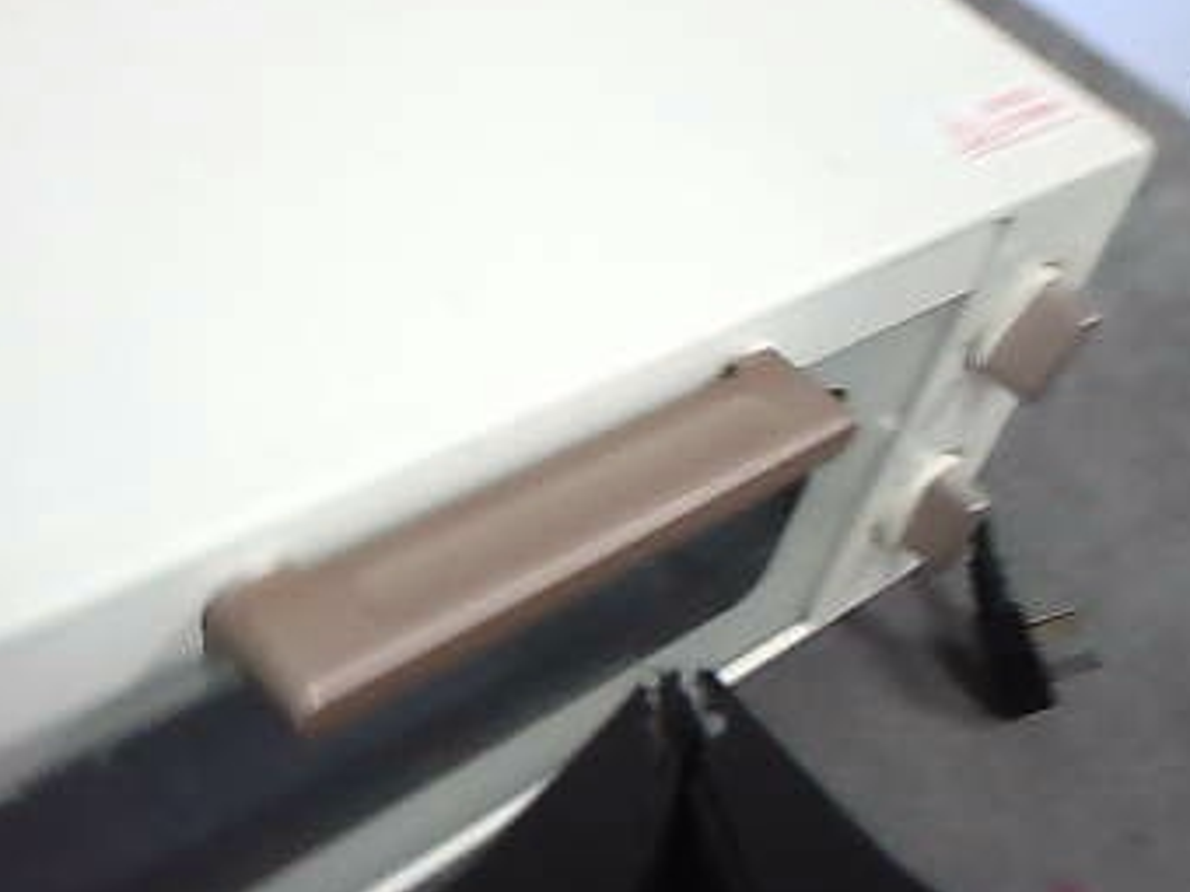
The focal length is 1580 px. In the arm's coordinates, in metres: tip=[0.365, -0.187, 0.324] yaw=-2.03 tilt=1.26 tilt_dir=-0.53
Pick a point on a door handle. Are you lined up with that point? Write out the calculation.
Door handle: at (537, 540)
Going straight down, the gripper lands: below the picture
Error right in the picture ≈ -0.004 m
Error up in the picture ≈ 0.136 m
Picture right, in the arm's axes = (cos(yaw), sin(yaw)) = (cos(-2.03), sin(-2.03)) = (-0.443, -0.896)
Picture up, in the arm's axes = (-sin(yaw), cos(yaw)) = (0.896, -0.443)
Move = error right * picture right + error up * picture up = -0.004 * (-0.443, -0.896) + 0.136 * (0.896, -0.443) = (0.124, -0.057) m
Goal = tip + move = (0.365, -0.187) + (0.124, -0.057) = (0.489, -0.244) m
Length of the move = sqrt(0.124^2 + (-0.057)^2) = 0.136 m
Lined up (within 0.02 m)? 0.136 >= 0.02, so no
